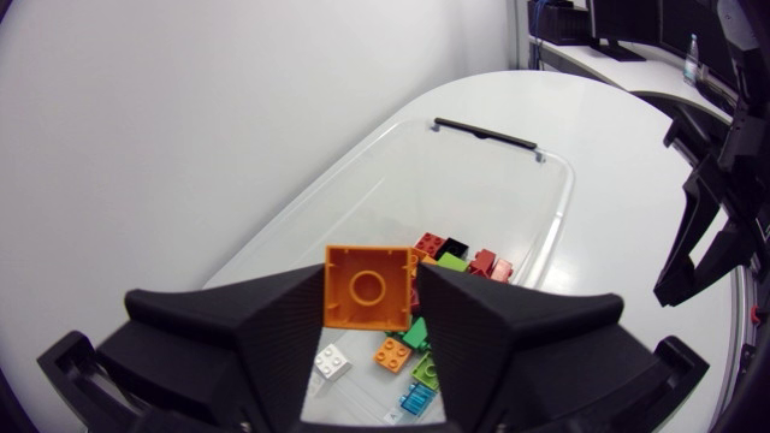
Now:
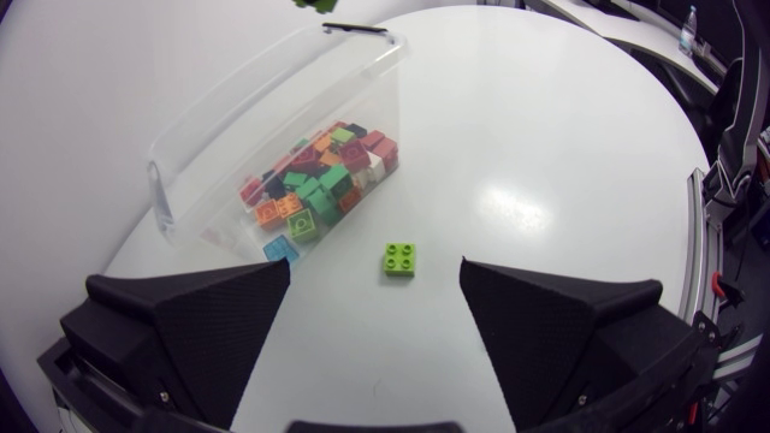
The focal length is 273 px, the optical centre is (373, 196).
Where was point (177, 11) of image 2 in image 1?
[200, 72]
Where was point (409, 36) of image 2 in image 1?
[460, 113]
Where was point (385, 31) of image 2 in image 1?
[536, 147]
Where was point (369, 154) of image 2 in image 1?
hidden
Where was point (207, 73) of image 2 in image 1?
[239, 159]
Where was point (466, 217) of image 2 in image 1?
hidden
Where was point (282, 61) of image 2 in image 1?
[378, 168]
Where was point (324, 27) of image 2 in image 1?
[435, 124]
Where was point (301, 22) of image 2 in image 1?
[344, 96]
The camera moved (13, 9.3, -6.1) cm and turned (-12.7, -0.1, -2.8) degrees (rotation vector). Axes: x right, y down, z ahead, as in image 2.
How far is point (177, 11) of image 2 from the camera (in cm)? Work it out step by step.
In image 1: (200, 72)
Lens distortion: too large to triangulate
Depth ≈ 32.7 cm
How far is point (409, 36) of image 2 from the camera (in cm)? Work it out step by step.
In image 1: (460, 113)
Lens distortion: too large to triangulate
Depth ≈ 61.2 cm
